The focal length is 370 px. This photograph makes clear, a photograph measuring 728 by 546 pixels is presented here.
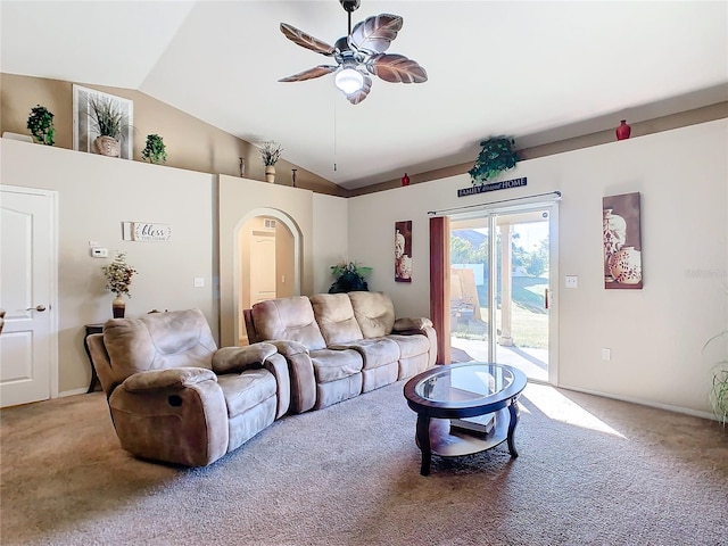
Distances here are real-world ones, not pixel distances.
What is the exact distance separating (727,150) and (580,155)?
112cm

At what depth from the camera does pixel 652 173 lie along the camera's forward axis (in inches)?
136

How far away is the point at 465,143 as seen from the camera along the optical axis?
484 centimetres

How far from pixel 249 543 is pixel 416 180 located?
5047 mm

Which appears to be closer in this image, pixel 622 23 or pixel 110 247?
pixel 622 23

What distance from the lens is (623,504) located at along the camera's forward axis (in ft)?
6.65

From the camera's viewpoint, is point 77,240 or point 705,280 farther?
point 77,240

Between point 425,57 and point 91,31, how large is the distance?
303cm

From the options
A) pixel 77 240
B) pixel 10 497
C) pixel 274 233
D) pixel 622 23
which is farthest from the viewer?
pixel 274 233

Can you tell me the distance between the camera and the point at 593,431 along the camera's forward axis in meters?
2.95

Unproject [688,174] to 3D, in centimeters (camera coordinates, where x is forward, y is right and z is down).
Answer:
(328, 286, -87)

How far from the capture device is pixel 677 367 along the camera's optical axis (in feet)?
11.0

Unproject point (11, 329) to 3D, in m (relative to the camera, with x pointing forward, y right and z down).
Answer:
(3.60, -3.40, 0.54)

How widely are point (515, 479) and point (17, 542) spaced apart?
2617 mm

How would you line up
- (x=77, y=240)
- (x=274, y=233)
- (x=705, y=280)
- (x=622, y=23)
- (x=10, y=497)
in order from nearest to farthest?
(x=10, y=497), (x=622, y=23), (x=705, y=280), (x=77, y=240), (x=274, y=233)

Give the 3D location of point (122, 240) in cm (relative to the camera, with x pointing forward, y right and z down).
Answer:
(428, -278, -37)

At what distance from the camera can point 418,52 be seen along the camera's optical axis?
3305 mm

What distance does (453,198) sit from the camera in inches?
198

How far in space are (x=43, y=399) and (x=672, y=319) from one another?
241 inches

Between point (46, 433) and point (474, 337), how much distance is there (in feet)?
14.9

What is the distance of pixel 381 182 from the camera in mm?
6352

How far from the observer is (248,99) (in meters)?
4.50
